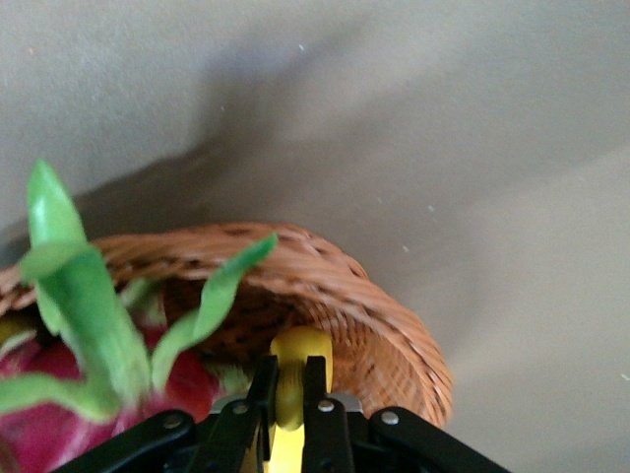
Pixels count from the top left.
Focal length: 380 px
(1) Let me know the depth of the wicker basket @ (385, 334). Use centimeters.
Solution: It's roughly 16.4 cm from the lens.
(2) closer to camera: point (516, 198) or the banana @ (295, 379)?
Solution: The banana @ (295, 379) is closer to the camera.
(3) Quick one: depth of point (221, 258) (centimeters)?
Solution: It's 14.1 cm away.
(4) depth of point (80, 278)
Use centimeters.
Solution: Its depth is about 10.9 cm.
(5) How far back from the lens is point (249, 168) (centimeters)?
Solution: About 18.9 cm from the camera.
